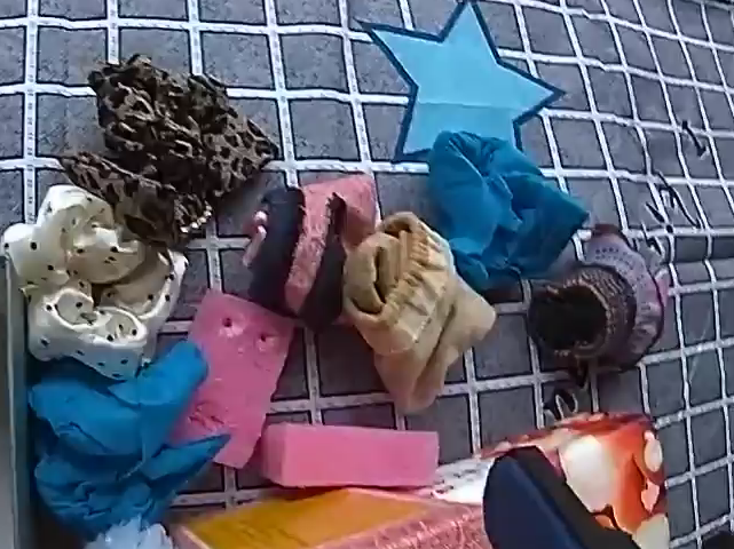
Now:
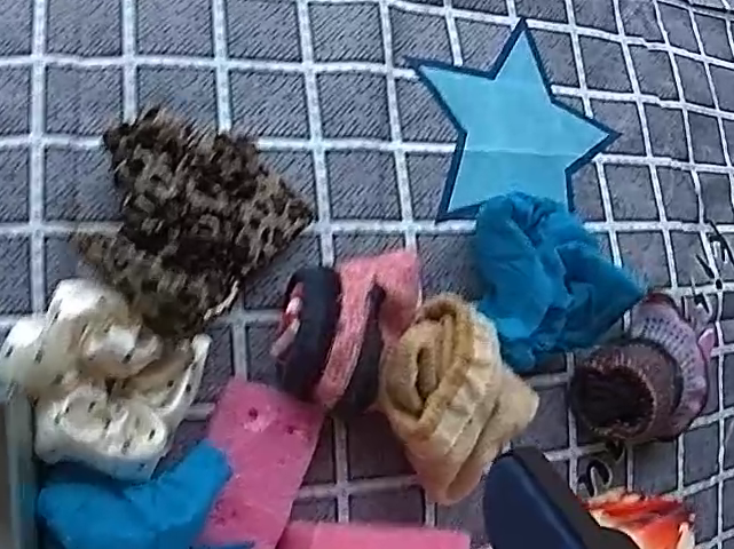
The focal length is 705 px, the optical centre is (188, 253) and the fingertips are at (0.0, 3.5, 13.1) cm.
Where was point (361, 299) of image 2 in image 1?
[322, 209]
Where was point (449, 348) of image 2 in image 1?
[405, 255]
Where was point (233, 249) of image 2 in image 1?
[206, 173]
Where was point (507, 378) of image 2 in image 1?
[463, 288]
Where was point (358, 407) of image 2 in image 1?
[326, 318]
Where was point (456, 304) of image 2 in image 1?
[411, 220]
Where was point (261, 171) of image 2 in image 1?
[231, 111]
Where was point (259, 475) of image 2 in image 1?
[235, 379]
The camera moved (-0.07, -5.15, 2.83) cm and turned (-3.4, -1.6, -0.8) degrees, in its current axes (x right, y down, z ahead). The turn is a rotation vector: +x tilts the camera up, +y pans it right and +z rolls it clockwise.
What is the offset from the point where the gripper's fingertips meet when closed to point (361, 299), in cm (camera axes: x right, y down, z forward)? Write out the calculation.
In image 1: (322, 209)
Lens distortion: small
Without the rotation = (322, 209) rotated by (3.4, 1.6, 0.8) degrees = (344, 168)
Disparity in y = 168 - 299 = -131 px
Pixels from centre = 168 - 253 = -85 px
Depth = (focal length * move down - pixels from centre * move ahead) / disparity = (705 * (-5.15) - (-85) * 2.83) / (-131) = (-3630.75 - (-240.55)) / (-131) = -3390.2 / (-131) = 25.9 cm
Right of the camera = (x - centre x) * depth / focal length = (361 - 188) * 25.9 / 705 = 6.4 cm
Down from the camera = (y - centre y) * depth / focal length = (299 - 253) * 25.9 / 705 = 1.7 cm
Offset = (right, down, depth) - fingertips = (6.4, 1.7, 25.9) - (0.0, 3.5, 13.1) = (6.4, -1.8, 12.8) cm
Between the fingers? no
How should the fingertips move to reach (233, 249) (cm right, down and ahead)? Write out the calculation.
In image 1: (206, 173)
Lens distortion: small
Without the rotation = (206, 173) rotated by (3.4, 1.6, 0.8) degrees = (227, 131)
Disparity in y = 131 - 249 = -118 px
Pixels from centre = 131 - 253 = -122 px
Depth = (focal length * move down - pixels from centre * move ahead) / disparity = (705 * (-5.15) - (-122) * 2.83) / (-118) = (-3630.75 - (-345.26)) / (-118) = -3285.49 / (-118) = 27.8 cm
Right of the camera = (x - centre x) * depth / focal length = (233 - 188) * 27.8 / 705 = 1.8 cm
Down from the camera = (y - centre y) * depth / focal length = (249 - 253) * 27.8 / 705 = -0.2 cm
Offset = (right, down, depth) - fingertips = (1.8, -0.2, 27.8) - (0.0, 3.5, 13.1) = (1.8, -3.7, 14.7) cm
Between the fingers? no
